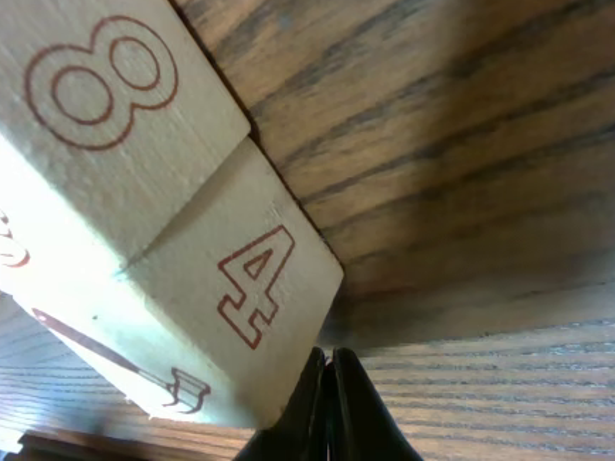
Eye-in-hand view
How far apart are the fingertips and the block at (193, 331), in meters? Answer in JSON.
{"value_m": 0.047}
